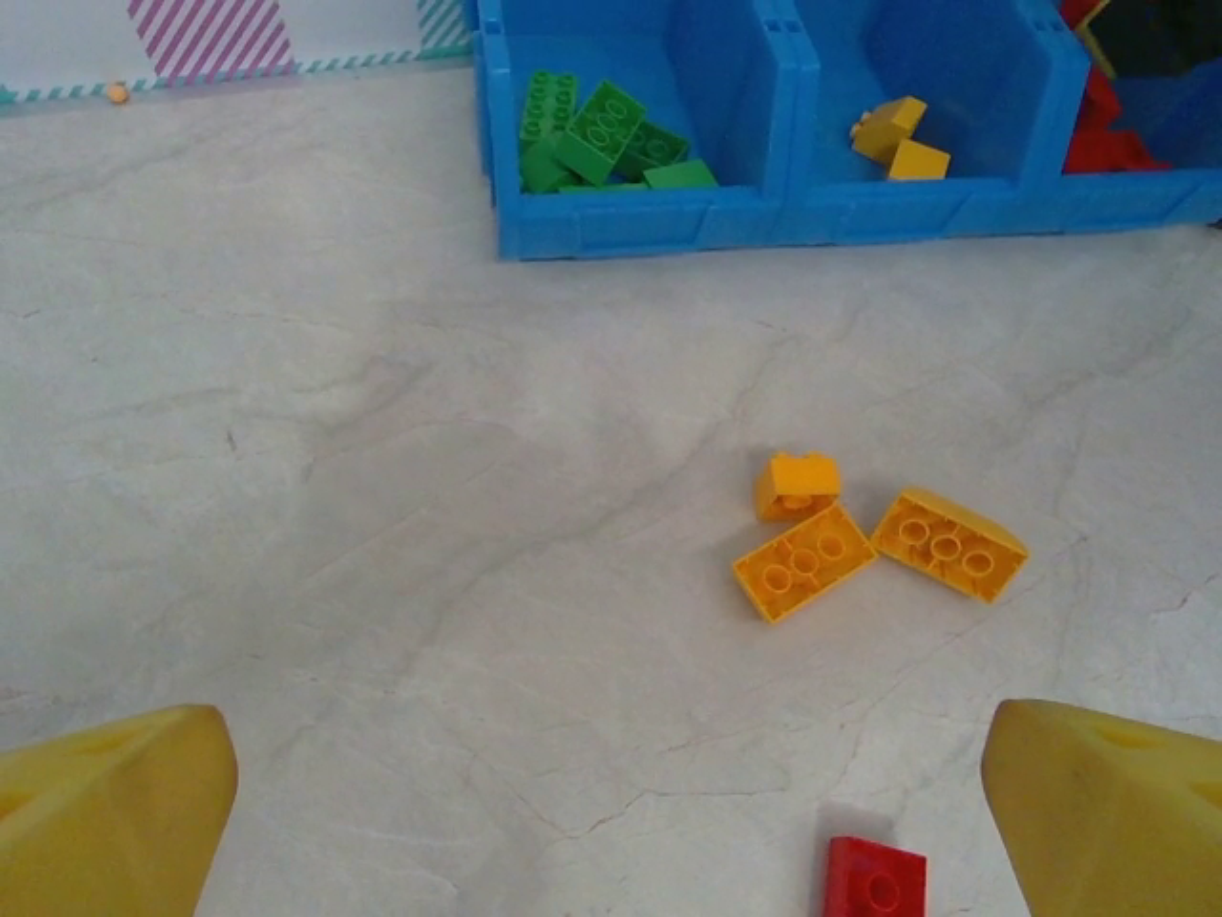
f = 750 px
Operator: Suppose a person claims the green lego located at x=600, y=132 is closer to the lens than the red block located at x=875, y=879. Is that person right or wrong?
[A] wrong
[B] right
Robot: [A] wrong
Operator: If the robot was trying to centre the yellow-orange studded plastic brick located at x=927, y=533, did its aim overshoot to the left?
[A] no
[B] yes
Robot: [B] yes
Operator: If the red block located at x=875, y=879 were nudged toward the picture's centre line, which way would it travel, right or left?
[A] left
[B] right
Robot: [A] left
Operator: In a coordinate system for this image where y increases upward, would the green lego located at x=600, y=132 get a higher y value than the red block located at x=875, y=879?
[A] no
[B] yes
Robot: [B] yes
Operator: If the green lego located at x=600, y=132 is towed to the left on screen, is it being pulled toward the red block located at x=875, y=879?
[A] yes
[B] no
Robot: [B] no
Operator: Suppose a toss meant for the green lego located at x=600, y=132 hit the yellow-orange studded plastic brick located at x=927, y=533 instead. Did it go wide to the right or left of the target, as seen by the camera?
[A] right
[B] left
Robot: [A] right
